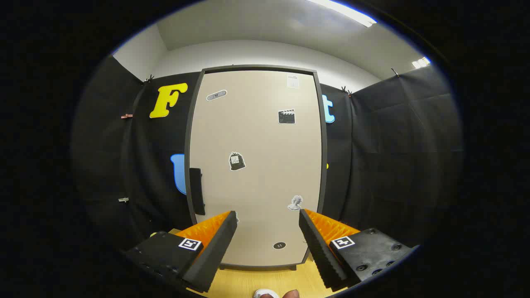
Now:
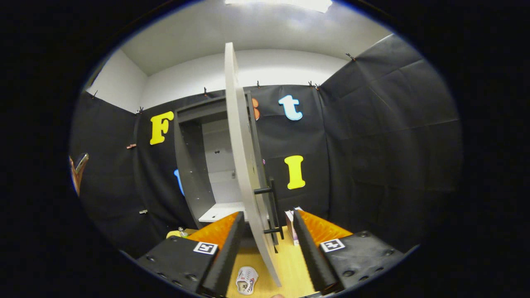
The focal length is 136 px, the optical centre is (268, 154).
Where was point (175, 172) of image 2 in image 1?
[173, 157]
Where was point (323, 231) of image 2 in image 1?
on the gripper
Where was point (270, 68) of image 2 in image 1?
[305, 65]
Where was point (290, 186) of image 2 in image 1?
hidden
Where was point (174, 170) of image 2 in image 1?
[171, 154]
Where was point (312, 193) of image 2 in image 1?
[327, 204]
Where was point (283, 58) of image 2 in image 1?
[319, 59]
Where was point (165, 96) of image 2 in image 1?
[183, 70]
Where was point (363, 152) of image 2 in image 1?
[389, 168]
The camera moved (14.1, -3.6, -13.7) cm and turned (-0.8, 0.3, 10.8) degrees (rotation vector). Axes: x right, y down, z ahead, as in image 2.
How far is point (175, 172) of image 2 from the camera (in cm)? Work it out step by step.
In image 1: (173, 157)
Lens distortion: too large to triangulate
Depth ≈ 81.3 cm
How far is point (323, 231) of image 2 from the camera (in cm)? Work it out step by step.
In image 1: it moves with the camera, so can't triangulate
Depth ≈ 8.9 cm
